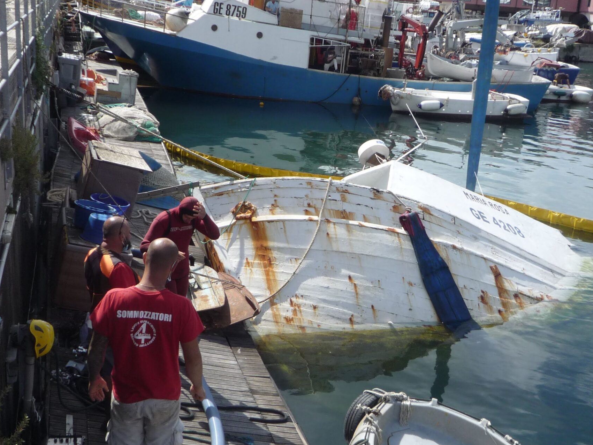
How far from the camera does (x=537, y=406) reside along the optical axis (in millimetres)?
7001

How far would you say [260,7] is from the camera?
85.2ft

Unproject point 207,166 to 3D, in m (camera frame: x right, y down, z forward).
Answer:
(-2.33, -1.46, 15.53)

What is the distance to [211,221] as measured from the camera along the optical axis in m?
5.65

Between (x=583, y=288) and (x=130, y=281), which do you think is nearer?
(x=130, y=281)

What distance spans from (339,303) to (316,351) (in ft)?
2.28

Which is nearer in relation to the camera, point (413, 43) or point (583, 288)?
point (583, 288)

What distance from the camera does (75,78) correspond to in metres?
12.9

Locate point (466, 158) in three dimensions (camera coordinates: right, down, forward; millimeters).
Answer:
(6009, -2271, 20739)

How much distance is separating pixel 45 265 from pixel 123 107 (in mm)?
6590

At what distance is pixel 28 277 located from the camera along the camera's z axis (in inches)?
250

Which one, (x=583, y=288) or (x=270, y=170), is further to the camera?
(x=270, y=170)

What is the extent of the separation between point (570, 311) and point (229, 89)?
20.5 metres

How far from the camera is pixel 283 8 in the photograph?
2561 centimetres

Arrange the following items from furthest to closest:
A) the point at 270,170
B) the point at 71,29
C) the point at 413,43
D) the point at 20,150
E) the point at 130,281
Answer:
the point at 413,43, the point at 71,29, the point at 270,170, the point at 20,150, the point at 130,281

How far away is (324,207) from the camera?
798cm

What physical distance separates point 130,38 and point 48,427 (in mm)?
22805

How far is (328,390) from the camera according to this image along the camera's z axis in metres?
6.93

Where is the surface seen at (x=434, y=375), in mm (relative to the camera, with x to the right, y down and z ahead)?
(1773, 1958, 7519)

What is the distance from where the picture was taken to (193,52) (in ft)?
82.1

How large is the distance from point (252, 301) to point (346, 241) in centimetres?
171

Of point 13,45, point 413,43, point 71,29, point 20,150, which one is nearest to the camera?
point 20,150

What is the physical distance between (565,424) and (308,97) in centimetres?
2253
